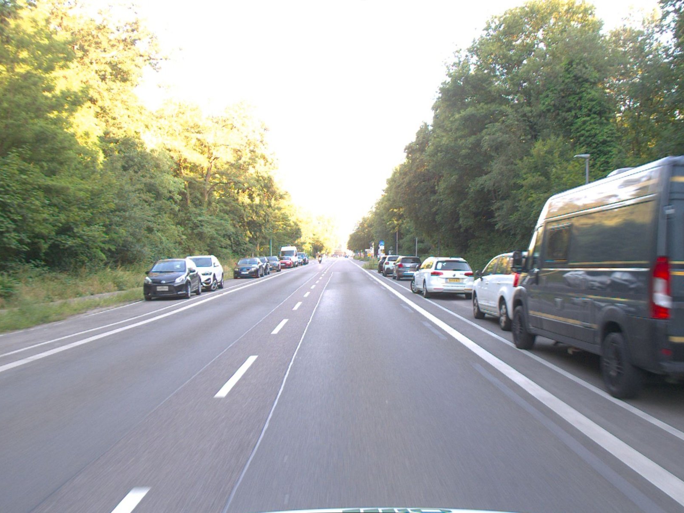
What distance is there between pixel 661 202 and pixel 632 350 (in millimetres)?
1581

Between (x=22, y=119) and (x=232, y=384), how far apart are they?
21.6 meters

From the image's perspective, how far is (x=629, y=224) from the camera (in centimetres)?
758

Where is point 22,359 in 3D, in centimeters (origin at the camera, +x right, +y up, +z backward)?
(-512, -158, -1123)

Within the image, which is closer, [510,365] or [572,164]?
[510,365]

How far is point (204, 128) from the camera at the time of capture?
219ft

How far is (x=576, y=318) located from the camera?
9.13 meters

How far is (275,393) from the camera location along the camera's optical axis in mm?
7777

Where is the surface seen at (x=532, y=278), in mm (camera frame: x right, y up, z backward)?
(3106, -345, -11166)

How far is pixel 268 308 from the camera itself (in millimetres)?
20194

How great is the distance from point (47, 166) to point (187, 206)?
3651 centimetres

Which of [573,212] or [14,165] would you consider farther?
[14,165]

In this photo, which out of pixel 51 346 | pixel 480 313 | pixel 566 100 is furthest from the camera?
pixel 566 100

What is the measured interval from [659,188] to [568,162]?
89.9ft

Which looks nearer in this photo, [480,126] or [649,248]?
[649,248]

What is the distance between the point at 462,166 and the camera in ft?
145

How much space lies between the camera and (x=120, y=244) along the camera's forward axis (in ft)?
120

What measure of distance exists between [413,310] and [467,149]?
24.4 m

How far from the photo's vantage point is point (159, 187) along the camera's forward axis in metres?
51.3

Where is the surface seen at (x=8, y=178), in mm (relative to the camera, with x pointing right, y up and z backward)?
(-11868, 2668, -24885)

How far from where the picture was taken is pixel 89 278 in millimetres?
34139

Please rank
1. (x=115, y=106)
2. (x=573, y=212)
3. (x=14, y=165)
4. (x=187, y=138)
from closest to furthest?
(x=573, y=212) → (x=14, y=165) → (x=115, y=106) → (x=187, y=138)

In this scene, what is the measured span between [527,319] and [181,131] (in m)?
58.5
